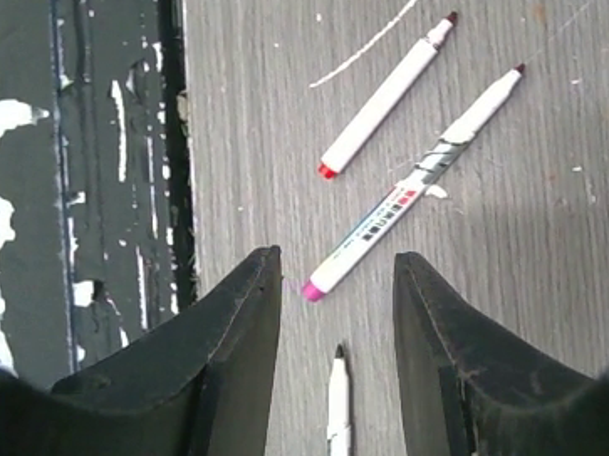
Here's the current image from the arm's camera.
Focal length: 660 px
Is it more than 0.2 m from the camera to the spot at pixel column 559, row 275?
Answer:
Yes.
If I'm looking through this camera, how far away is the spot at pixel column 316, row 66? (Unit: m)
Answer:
0.290
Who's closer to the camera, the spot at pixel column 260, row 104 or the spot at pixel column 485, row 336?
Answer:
spot at pixel column 485, row 336
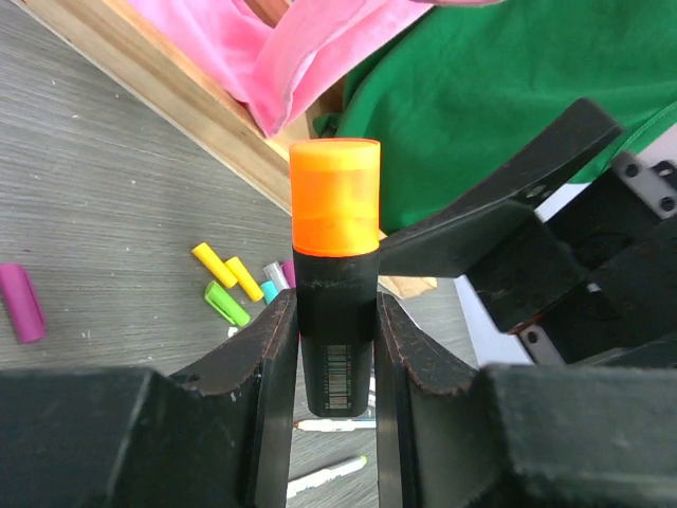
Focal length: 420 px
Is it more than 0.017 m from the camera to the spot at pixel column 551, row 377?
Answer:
Yes.
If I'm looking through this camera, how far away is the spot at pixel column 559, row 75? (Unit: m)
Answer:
0.373
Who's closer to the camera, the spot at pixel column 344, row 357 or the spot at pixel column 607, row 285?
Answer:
spot at pixel column 344, row 357
